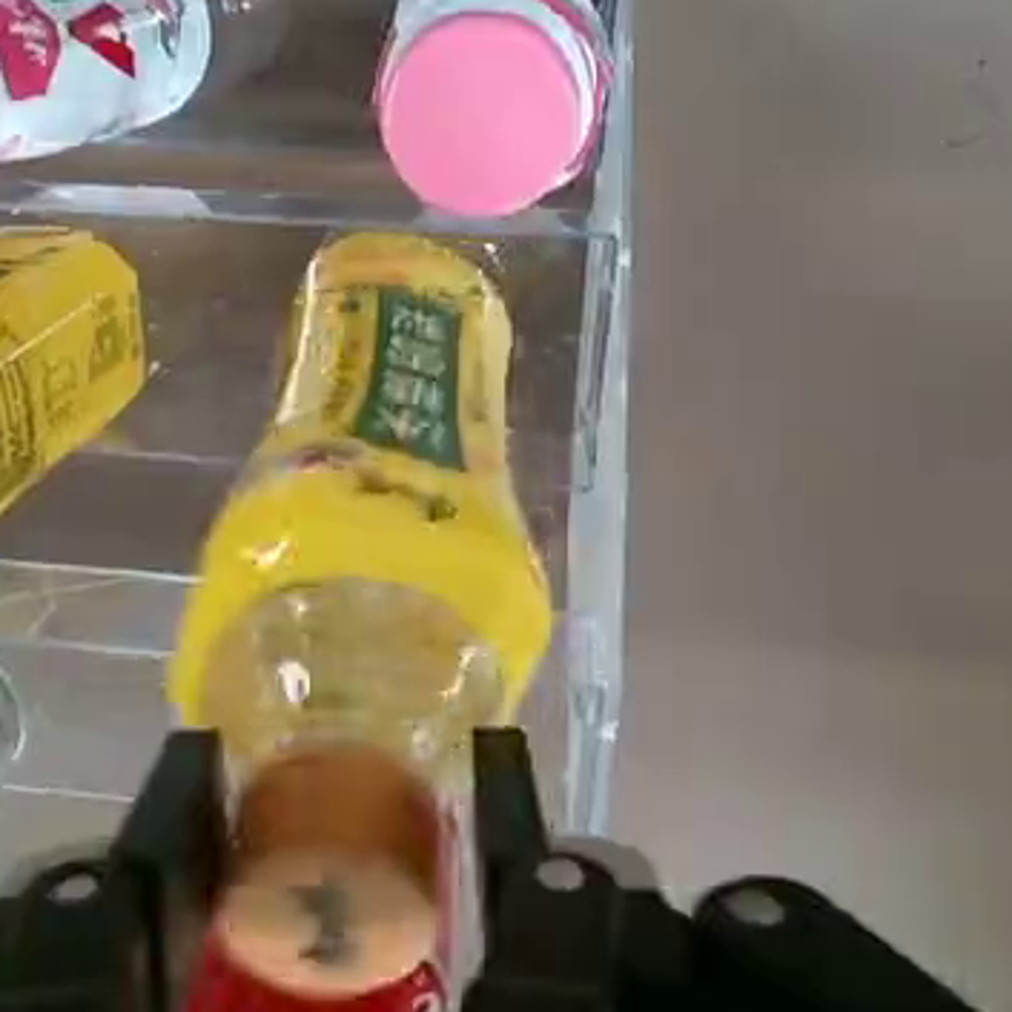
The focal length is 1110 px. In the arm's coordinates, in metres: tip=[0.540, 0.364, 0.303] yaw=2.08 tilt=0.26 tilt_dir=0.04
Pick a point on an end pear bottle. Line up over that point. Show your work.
End pear bottle: pixel (371, 526)
Going straight down, the gripper lands at: (355, 774)
Offset right in the image ~ -0.002 m
Offset up in the image ~ 0.024 m
Image right, in the arm's axes = (cos(yaw), sin(yaw)) = (cos(2.08), sin(2.08)) = (-0.487, 0.873)
Image up, in the arm's axes = (-sin(yaw), cos(yaw)) = (-0.873, -0.487)
Move = offset right * image right + offset up * image up = -0.002 * (-0.487, 0.873) + 0.024 * (-0.873, -0.487) = (-0.020, -0.013) m
Goal = tip + move = (0.540, 0.364) + (-0.020, -0.013) = (0.520, 0.351) m
Distance to move = sqrt((-0.020)**2 + (-0.013)**2) = 0.024 m
Already lined up (within 0.02 m)? 0.024 >= 0.02, so no
